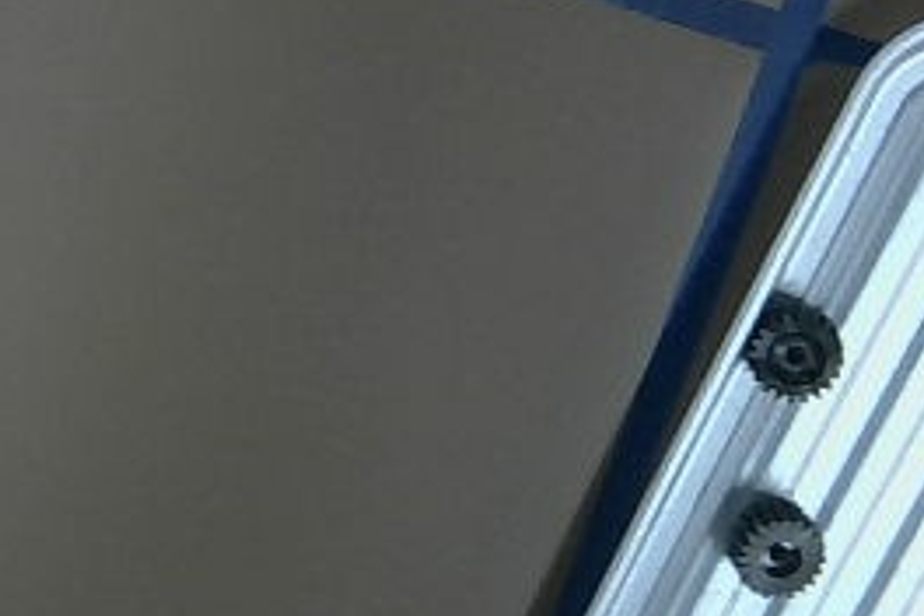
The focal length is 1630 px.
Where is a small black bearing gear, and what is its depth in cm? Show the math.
Pixel: (796, 355)
Opposite edges: (773, 393), (816, 308)
Span in the image = √((816 - 773)² + (393 - 308)²) = 95 px
Real span ≈ 2.2 cm
Depth = focal length · real span / span in the image = 1630 · 2.2 / 95 = 37.7 cm
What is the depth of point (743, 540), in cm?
38.6
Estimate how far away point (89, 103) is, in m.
0.384
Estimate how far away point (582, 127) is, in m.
0.378
